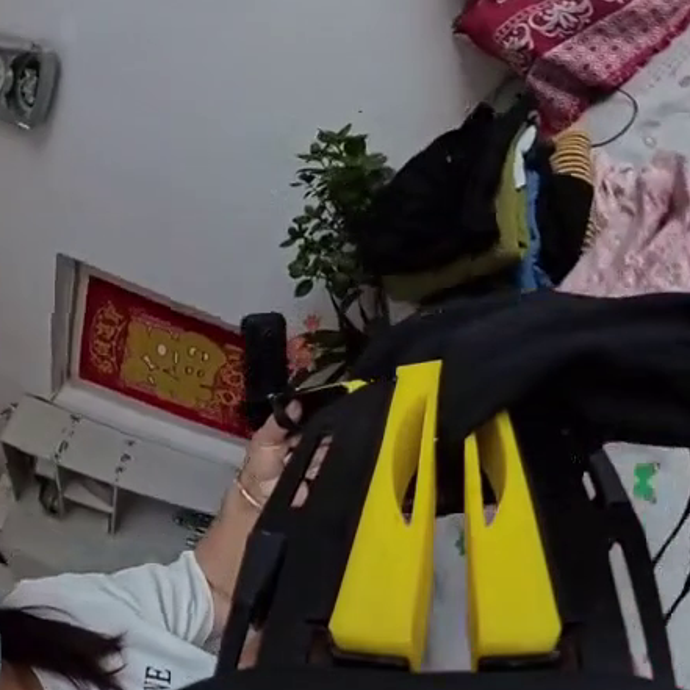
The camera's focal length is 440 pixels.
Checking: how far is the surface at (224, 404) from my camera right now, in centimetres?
219.3 cm

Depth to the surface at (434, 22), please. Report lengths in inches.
42.6 in

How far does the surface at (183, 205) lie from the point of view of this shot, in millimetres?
1440 mm

